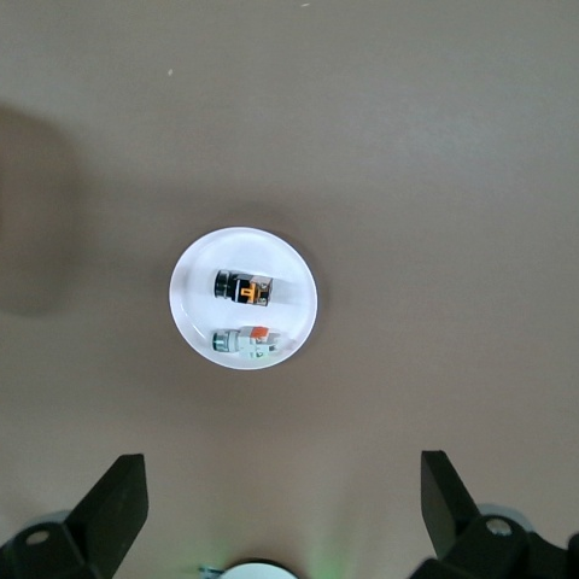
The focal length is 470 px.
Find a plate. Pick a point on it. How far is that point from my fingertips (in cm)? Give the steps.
Where the fingertips would meet: pixel (283, 461), depth ~ 16.4 cm
Plate: pixel (245, 250), depth ~ 57.1 cm
Forward = object depth - fingertip depth = 57.1 - 16.4 = 40.7 cm
Right of the fingertips ~ -7.3 cm
Down from the fingertips ~ -11.0 cm
Total distance = sqrt(forward**2 + right**2 + down**2) = sqrt(40.7**2 + (-7.3)**2 + (-11.0)**2) = 42.8 cm
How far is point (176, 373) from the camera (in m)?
0.628
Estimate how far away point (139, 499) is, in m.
0.145
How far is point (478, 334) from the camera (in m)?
0.591
